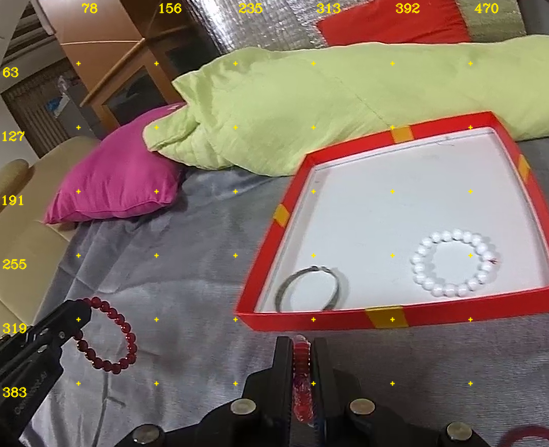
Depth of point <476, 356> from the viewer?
About 0.155 metres
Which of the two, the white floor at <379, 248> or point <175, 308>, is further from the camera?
Point <175, 308>
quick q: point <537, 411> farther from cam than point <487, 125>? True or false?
False
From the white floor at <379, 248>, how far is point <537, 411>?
About 0.191 metres
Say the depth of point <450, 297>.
About 0.192 metres
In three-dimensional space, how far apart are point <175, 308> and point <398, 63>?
About 0.434 metres
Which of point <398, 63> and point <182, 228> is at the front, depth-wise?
Point <398, 63>
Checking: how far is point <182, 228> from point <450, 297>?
About 0.486 metres
